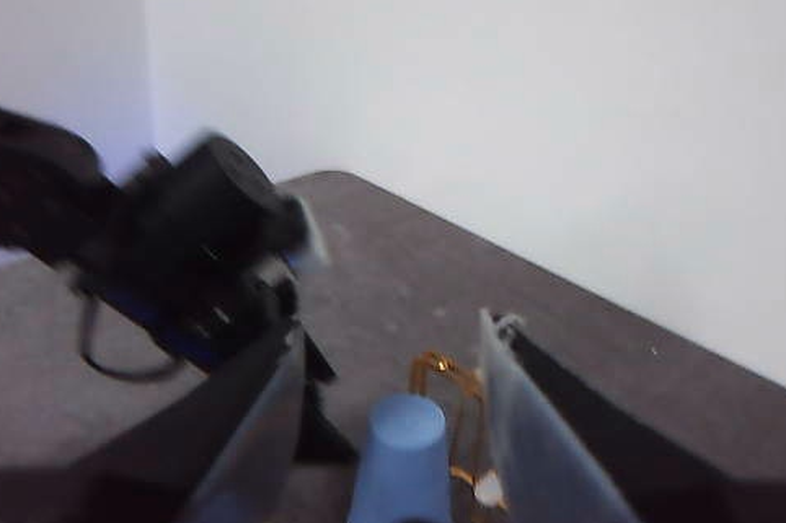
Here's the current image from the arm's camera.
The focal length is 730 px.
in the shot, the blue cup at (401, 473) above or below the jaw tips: below
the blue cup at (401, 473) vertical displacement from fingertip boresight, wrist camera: 29.8 cm down
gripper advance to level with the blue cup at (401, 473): 29.5 cm
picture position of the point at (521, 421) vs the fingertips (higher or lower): lower
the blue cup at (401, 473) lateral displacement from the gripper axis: 0.2 cm left
